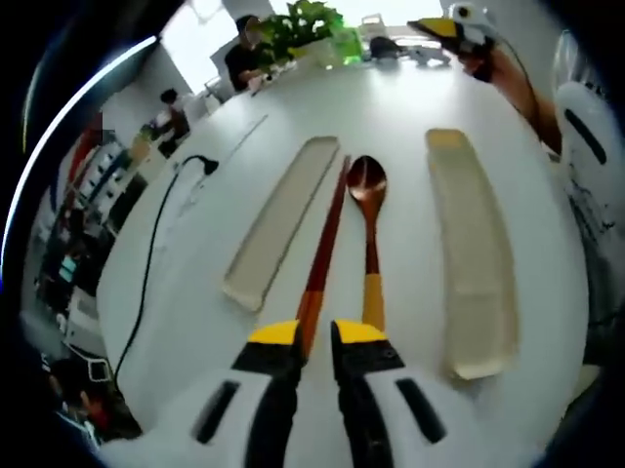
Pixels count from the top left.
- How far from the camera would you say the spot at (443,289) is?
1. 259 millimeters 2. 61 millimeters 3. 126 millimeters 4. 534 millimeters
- 3. 126 millimeters
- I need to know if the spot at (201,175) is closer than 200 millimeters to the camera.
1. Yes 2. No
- 2. No
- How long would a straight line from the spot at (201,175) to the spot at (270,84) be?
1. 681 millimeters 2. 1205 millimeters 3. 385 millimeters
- 1. 681 millimeters
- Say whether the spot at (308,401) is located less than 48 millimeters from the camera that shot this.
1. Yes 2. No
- 2. No
